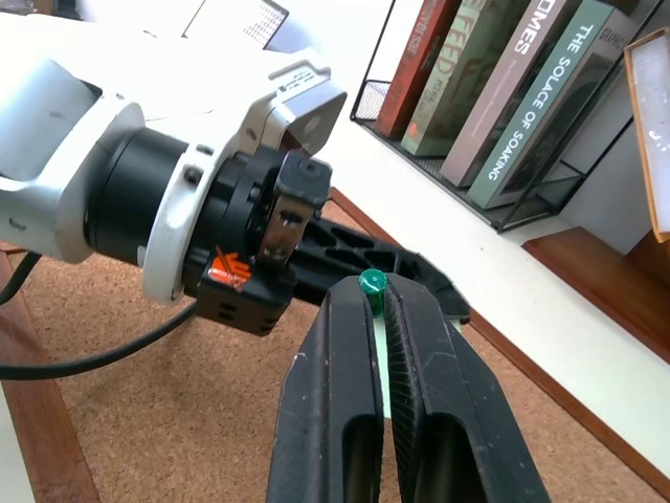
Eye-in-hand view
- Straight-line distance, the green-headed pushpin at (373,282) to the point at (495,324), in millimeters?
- 270 mm.
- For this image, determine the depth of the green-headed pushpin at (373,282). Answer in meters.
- 0.098 m.
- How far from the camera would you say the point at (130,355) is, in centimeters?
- 20.4 cm.
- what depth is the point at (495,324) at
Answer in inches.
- 13.1 in.
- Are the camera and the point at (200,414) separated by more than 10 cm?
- Yes.
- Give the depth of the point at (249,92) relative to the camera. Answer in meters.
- 0.156 m.
